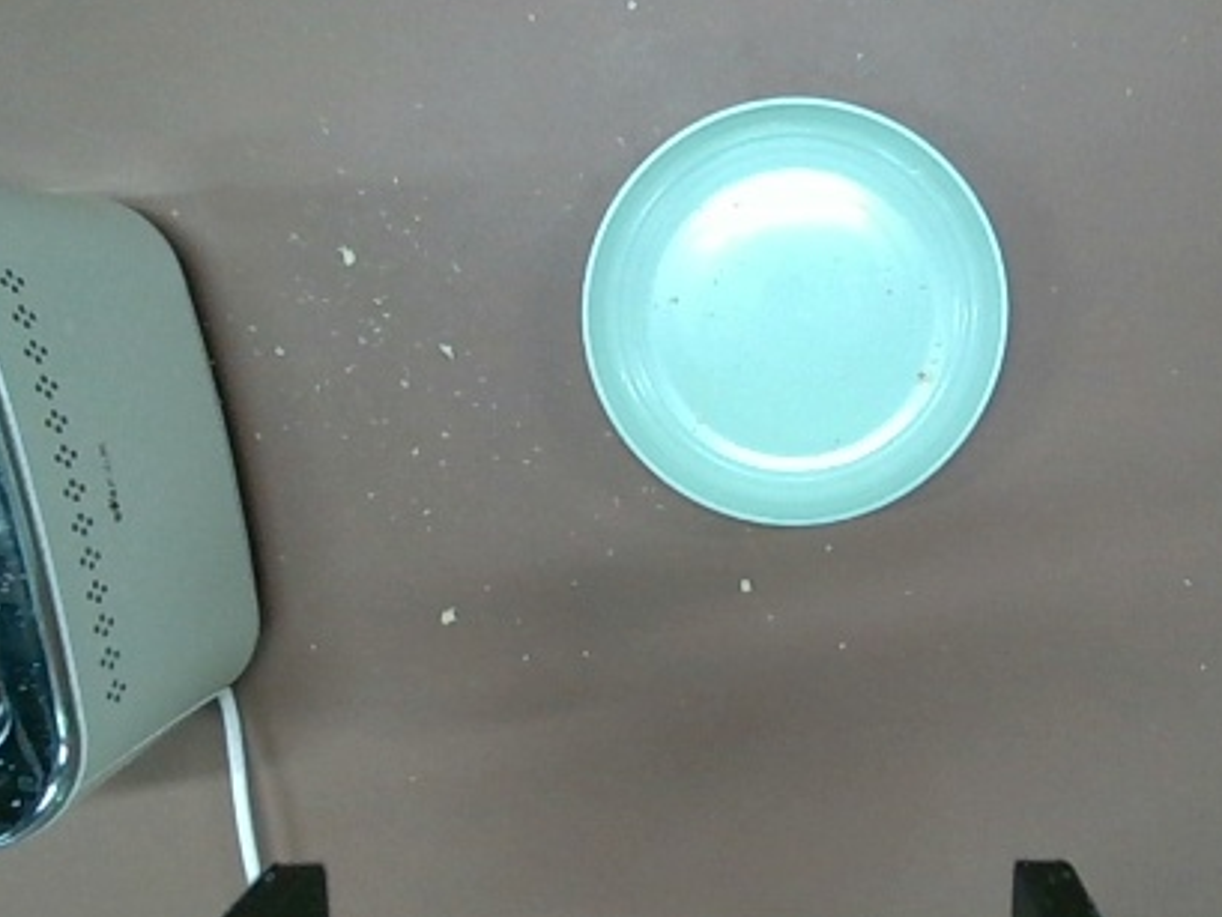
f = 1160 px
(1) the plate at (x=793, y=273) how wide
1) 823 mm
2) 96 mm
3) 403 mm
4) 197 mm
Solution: 4)
